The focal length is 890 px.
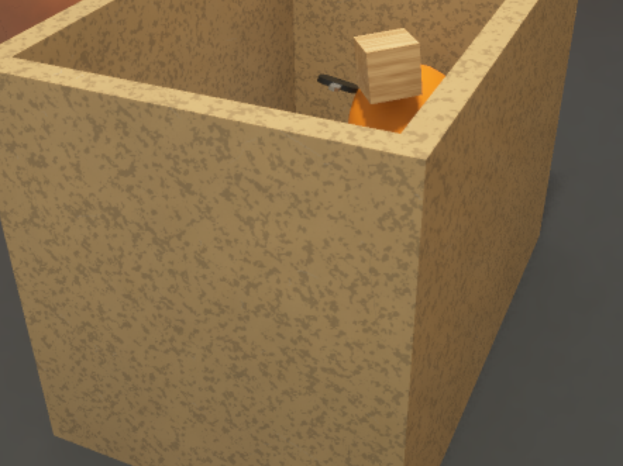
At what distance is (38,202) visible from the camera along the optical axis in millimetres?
390

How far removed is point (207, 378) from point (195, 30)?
20.6 cm

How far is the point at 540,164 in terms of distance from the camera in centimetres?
56.0

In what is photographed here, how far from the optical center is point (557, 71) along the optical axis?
0.53m

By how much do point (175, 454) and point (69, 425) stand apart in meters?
0.07

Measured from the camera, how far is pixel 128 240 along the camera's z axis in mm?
378

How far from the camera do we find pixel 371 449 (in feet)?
1.26

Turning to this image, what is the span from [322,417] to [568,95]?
548 mm

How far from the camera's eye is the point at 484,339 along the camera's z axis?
1.678ft

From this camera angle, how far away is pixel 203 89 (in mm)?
525

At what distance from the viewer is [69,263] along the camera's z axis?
1.324 ft

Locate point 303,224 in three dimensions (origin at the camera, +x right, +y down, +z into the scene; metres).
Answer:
(-0.003, -0.003, 0.332)

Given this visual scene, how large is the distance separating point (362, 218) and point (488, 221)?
133 mm

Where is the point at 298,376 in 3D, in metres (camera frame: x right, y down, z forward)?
(-0.006, 0.061, 0.378)

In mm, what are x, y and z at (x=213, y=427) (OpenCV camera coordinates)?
(-47, 93, 422)

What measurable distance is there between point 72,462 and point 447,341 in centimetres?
21.4

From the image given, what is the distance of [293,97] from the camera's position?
65.0 cm
